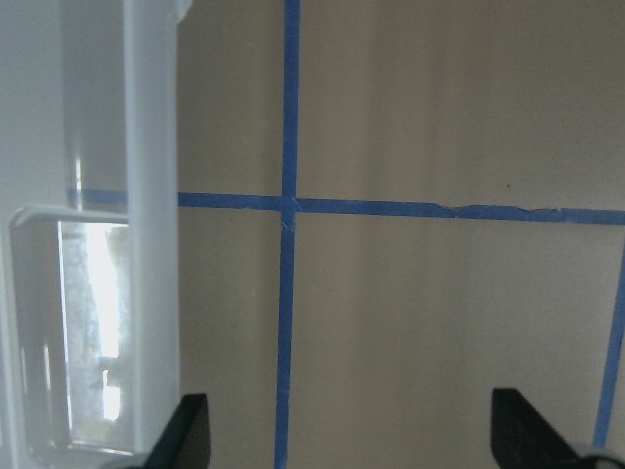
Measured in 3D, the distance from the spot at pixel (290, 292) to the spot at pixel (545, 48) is 9.2 inches.
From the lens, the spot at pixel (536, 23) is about 11.6 inches away.
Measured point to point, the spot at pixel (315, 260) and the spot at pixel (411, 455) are 6.8 inches apart.
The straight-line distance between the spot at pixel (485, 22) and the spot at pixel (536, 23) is 1.3 inches.
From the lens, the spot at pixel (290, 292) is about 13.2 inches away.
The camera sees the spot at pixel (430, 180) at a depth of 12.5 inches.
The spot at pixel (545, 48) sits 11.7 inches from the camera.
